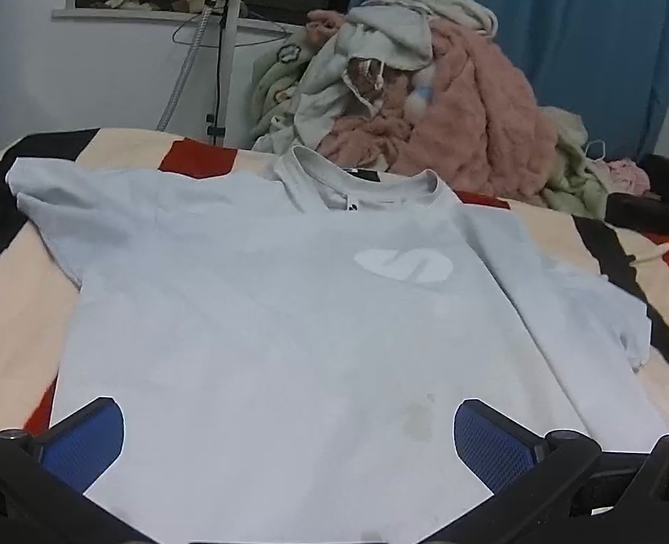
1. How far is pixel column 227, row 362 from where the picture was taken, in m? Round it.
0.31 m or so.
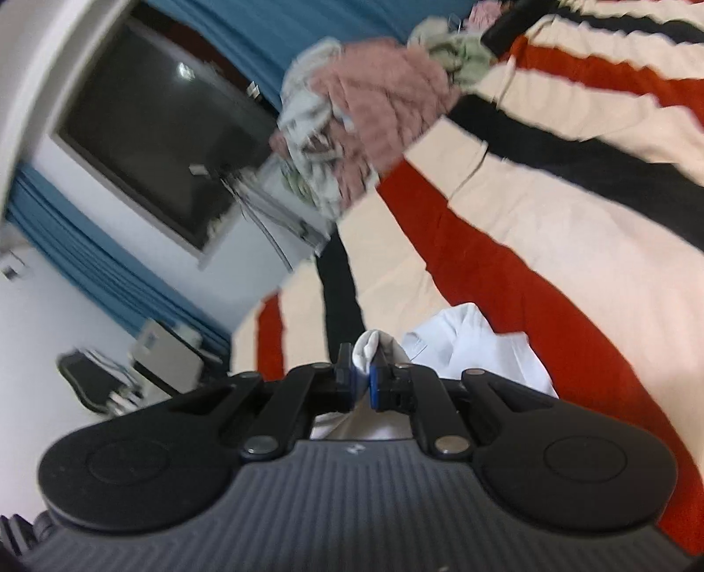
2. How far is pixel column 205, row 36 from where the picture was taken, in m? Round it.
1.20 m or so.
